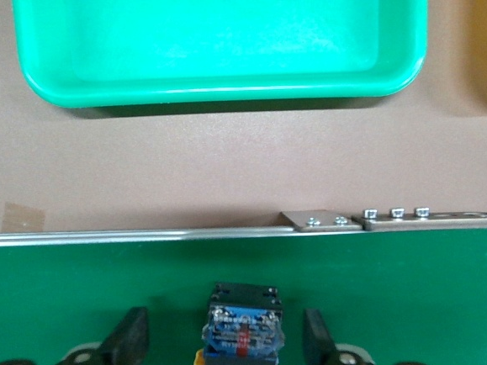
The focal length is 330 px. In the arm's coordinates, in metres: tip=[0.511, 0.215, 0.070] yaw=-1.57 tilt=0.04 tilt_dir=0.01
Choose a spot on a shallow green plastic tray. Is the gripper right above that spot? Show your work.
Shallow green plastic tray: pixel (97, 52)
Spot straight below the gripper: (228, 321)
Offset right in the picture ≈ -0.092 m
Offset up in the picture ≈ 0.160 m
Picture right, in the arm's axes = (cos(yaw), sin(yaw)) = (cos(-1.57), sin(-1.57)) = (0.001, -1.000)
Picture up, in the arm's axes = (-sin(yaw), cos(yaw)) = (1.000, 0.001)
Move = offset right × picture right + offset up × picture up = -0.092 × (0.001, -1.000) + 0.160 × (1.000, 0.001) = (0.160, 0.092) m
New position = tip + move = (0.511, 0.215) + (0.160, 0.092) = (0.671, 0.307) m
Length of the move = √(0.160² + 0.092²) = 0.185 m
Lined up (within 0.02 m)? 0.185 ≥ 0.02, so no
